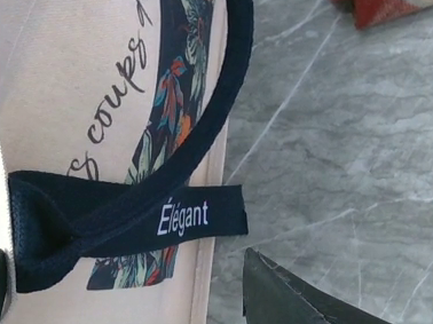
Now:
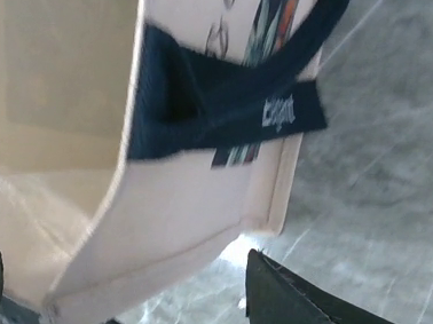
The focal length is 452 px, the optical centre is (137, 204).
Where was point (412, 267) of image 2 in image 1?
out of view
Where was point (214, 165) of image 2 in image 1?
[92, 288]
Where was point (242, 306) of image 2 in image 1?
out of view
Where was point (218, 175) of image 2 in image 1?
[104, 299]
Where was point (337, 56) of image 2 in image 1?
[237, 177]
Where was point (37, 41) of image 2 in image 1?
out of view
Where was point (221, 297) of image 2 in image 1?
out of view
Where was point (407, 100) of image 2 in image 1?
[302, 215]
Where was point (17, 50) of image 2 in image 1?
out of view
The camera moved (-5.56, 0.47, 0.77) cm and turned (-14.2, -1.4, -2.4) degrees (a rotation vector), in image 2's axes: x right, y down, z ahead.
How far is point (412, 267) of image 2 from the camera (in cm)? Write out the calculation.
Match in image 1: out of view, so can't triangulate
Depth ≈ 30.1 cm
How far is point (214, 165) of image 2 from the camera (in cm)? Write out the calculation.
Match in image 1: (92, 288)
Lens distortion: small
With the camera's turn undone = (92, 288) rotated by (14.2, 1.4, 2.4) degrees = (103, 173)
Disparity in x = 103 - 214 = -111 px
Pixels from centre = 103 - 137 = -34 px
Depth = (focal length * move right - pixels from centre * move ahead) / disparity = (452 * (-5.56) - (-34) * 0.77) / (-111) = (-2513.12 - (-26.18)) / (-111) = -2486.94 / (-111) = 22.4 cm
